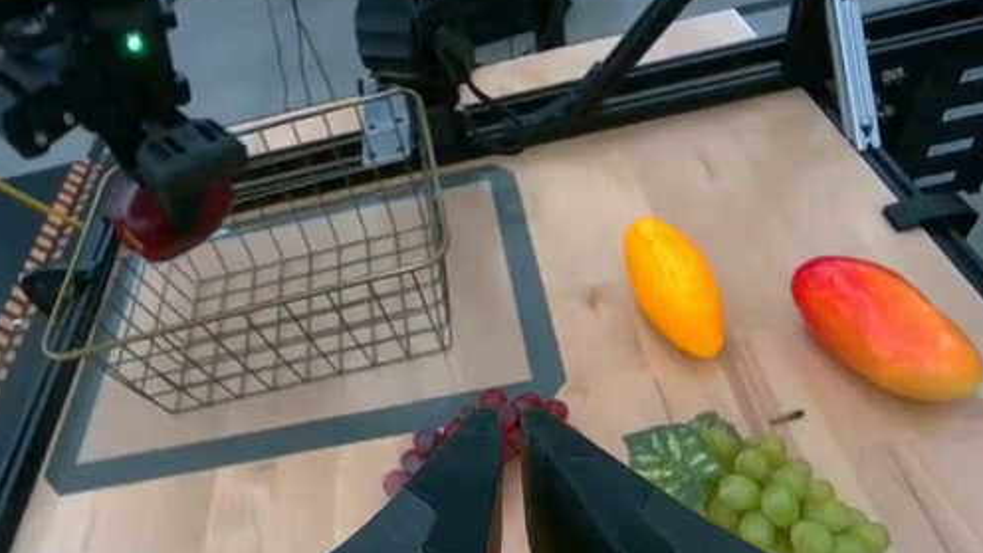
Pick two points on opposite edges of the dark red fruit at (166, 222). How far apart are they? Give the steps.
Physical span ≈ 7.2 cm
Edges: (115, 228), (225, 217)
Span in pixels = √((225 - 115)² + (228 - 217)²) = 111 px
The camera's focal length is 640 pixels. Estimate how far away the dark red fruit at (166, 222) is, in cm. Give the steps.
Distance = focal length × physical span / span in pixels = 640 × 7.2 / 111 = 41.5 cm
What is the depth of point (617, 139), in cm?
63.0
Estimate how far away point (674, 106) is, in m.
0.629
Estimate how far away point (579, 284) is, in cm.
52.2
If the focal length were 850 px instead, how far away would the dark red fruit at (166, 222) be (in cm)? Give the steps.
Distance = focal length × physical span / span in pixels = 850 × 7.2 / 111 = 55.1 cm
